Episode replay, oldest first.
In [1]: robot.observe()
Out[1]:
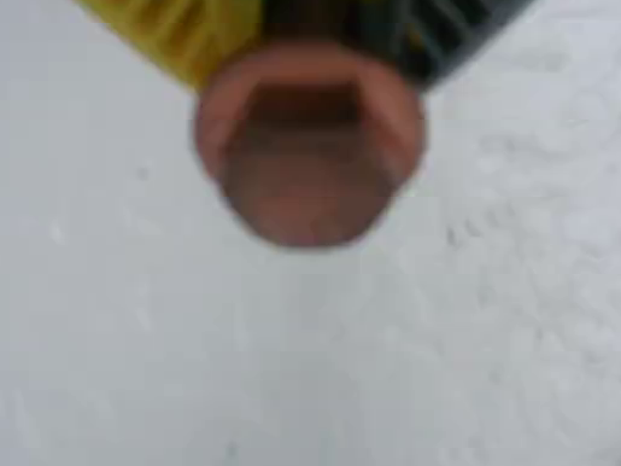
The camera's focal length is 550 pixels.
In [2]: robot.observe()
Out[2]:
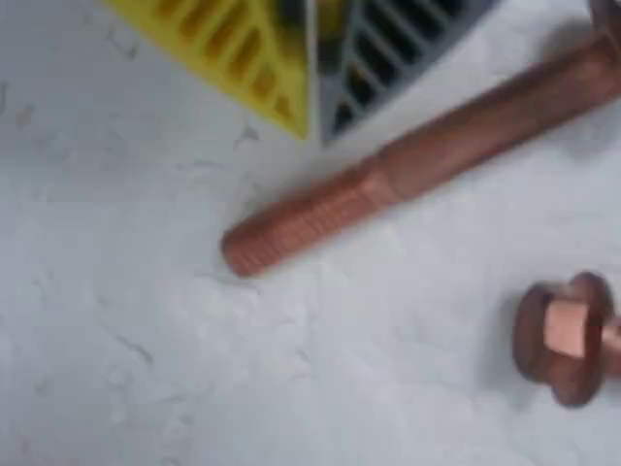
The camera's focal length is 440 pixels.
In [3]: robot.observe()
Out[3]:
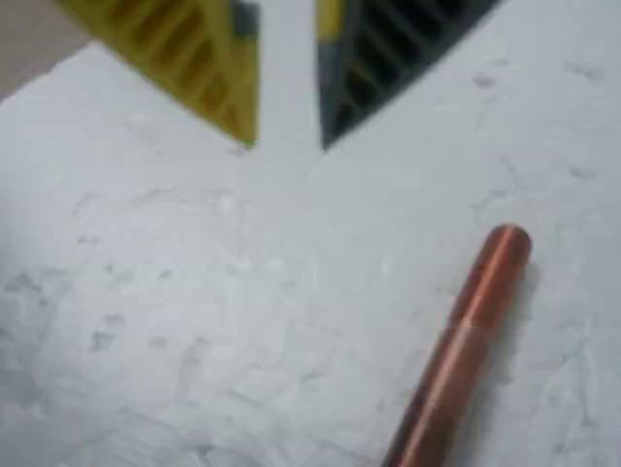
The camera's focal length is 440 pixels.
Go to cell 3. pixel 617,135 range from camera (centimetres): 19
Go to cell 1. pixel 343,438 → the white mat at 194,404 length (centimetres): 7
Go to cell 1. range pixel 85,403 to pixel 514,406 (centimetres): 19
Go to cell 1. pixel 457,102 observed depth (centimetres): 25
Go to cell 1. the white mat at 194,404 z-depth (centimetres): 25
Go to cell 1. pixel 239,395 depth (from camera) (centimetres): 25
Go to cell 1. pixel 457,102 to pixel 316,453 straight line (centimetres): 17
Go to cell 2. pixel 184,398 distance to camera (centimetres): 15
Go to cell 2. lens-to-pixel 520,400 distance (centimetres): 15
